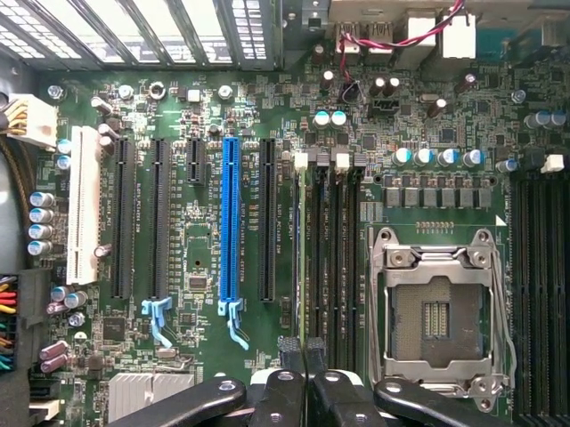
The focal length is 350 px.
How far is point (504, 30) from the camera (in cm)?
19.0
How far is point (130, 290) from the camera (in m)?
0.197
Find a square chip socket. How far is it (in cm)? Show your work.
Position in the image: (442, 334)
Edge pixels: (372, 319), (496, 320)
Span in pixels = sqrt((496 - 372)^2 + (320 - 319)^2) = 124 px
Real span ≈ 7.0 cm
Depth = focal length * real span / span in pixels = 350 * 7.0 / 124 = 19.8 cm
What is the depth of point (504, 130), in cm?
20.2
